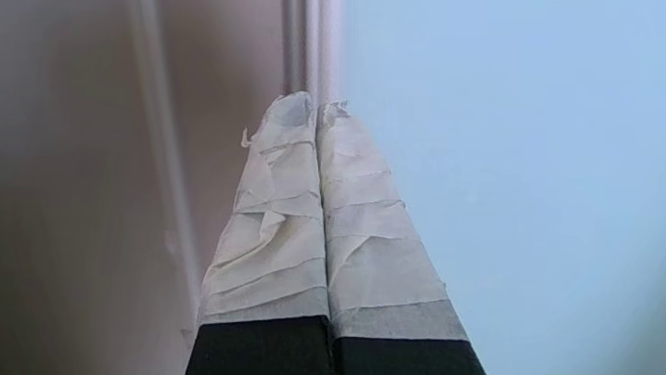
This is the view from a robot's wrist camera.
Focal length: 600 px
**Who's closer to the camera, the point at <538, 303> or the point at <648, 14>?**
point at <648, 14>

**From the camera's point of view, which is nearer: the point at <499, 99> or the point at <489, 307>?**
point at <499, 99>

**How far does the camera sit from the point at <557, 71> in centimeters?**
28.8

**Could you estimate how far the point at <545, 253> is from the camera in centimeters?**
36.7

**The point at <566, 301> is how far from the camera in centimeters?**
39.8

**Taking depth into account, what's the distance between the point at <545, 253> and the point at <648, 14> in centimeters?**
14.4

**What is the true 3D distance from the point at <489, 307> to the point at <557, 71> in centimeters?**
15.8

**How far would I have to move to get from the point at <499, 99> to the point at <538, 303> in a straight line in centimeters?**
15.9

